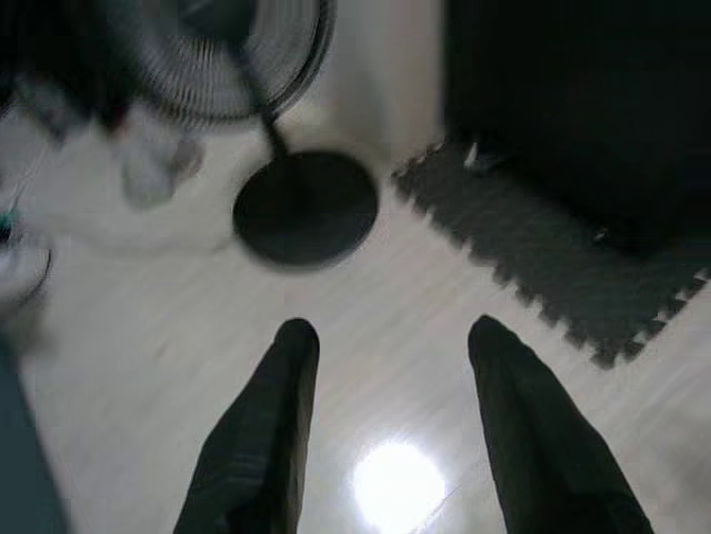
Now determine: the point at [94, 418] or the point at [44, 247], which is farther from the camera? Answer: the point at [44, 247]
what is distance of the point at [539, 247] to the camera Answer: approx. 84.3 centimeters
At what distance from the camera does the point at [378, 208] appear? Answer: approx. 93.3 centimeters
Quick check: how far is the point at [491, 302] from the point at [539, 247]? Answer: approx. 14.0 centimeters
Estimate depth: the point at [47, 372]. Answer: approx. 90.3 centimeters
